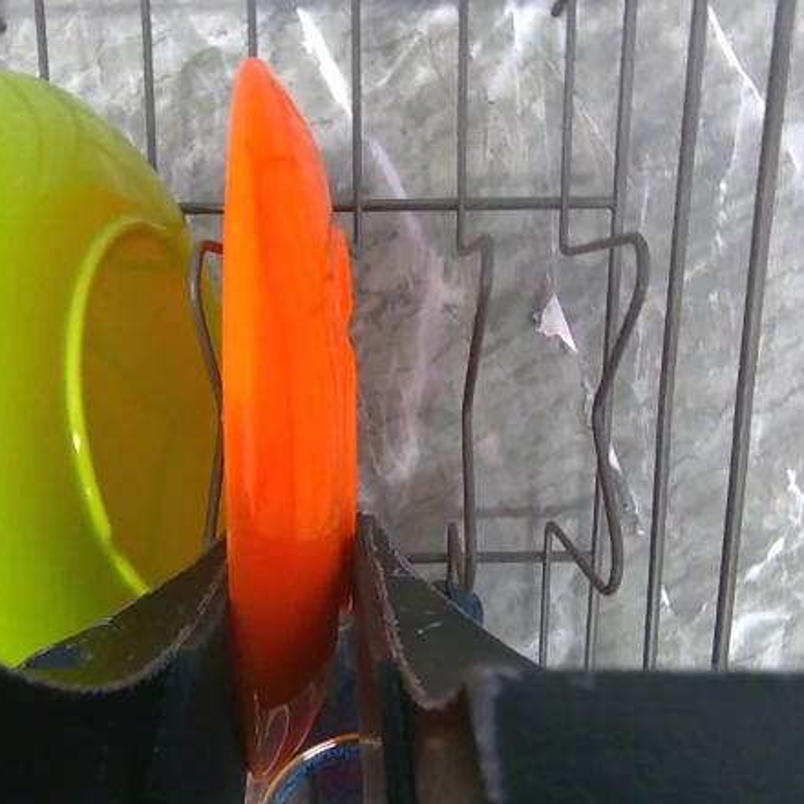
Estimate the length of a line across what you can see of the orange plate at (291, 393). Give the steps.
Physical size ≈ 11.4 cm
Opposite edges: (289, 97), (289, 755)
Apparent size = 755 - 97 = 658 px
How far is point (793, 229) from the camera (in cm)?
22.7
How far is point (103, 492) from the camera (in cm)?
12.9
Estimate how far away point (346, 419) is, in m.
0.124
